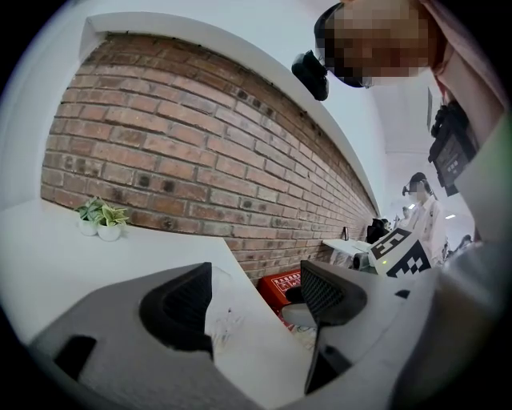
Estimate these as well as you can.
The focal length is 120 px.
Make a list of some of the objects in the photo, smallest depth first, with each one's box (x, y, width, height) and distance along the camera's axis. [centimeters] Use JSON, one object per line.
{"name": "red box", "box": [257, 268, 44, 62], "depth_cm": 52.4}
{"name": "white table", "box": [322, 239, 48, 25], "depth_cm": 88.4}

